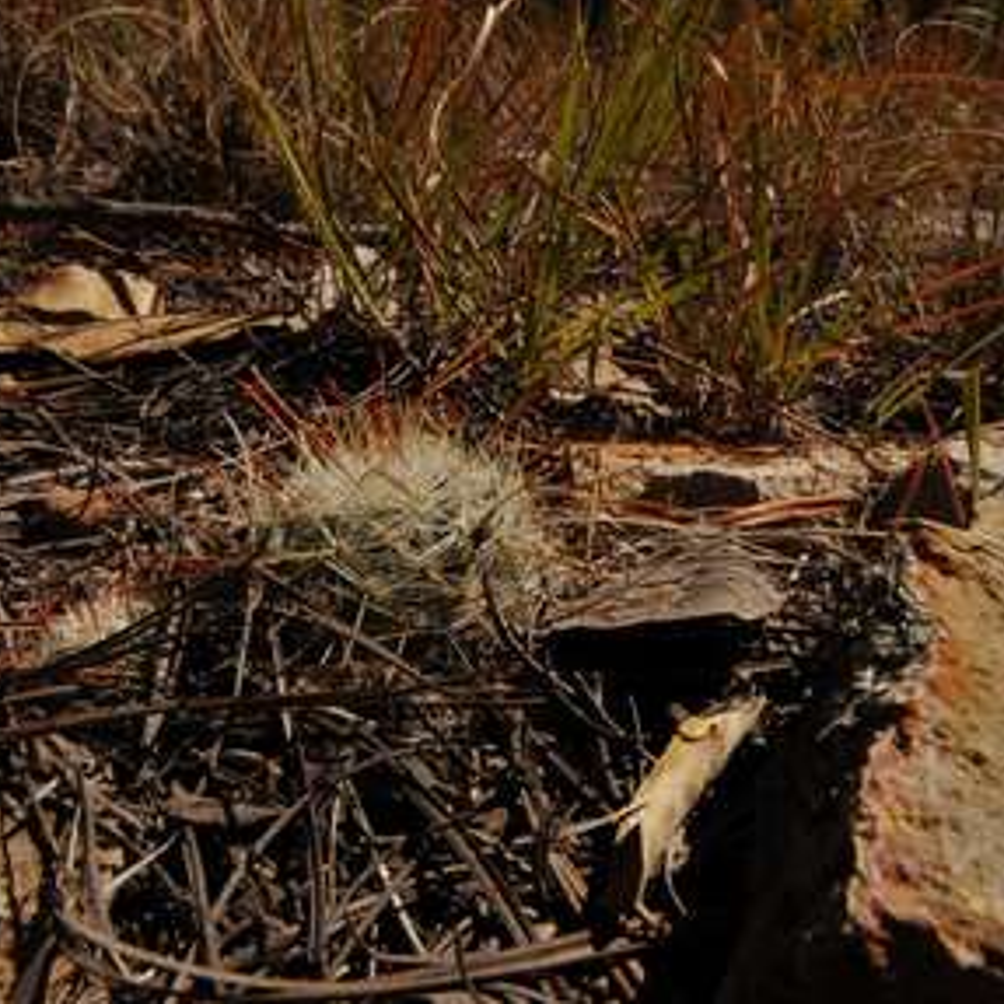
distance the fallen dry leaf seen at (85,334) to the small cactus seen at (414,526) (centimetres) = 13.9
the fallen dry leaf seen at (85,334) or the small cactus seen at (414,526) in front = small cactus
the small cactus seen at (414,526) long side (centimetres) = 5.4
